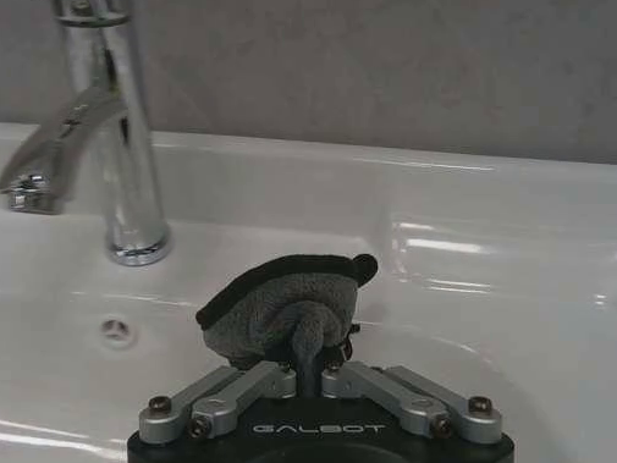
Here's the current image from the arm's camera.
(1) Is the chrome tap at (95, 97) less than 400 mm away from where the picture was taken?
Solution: yes
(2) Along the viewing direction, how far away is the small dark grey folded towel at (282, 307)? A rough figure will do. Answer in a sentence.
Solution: The camera is 199 mm from the small dark grey folded towel at (282, 307).
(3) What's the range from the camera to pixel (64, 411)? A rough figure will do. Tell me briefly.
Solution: 340 mm.
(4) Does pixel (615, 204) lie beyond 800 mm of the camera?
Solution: no
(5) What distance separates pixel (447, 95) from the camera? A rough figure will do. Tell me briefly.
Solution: 368 mm.
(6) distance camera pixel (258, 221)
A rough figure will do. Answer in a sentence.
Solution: It's about 388 mm away.
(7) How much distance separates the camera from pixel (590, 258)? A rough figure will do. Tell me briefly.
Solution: 367 mm, roughly.
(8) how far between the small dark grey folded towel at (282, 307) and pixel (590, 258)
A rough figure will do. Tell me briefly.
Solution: Somewhere around 279 mm.
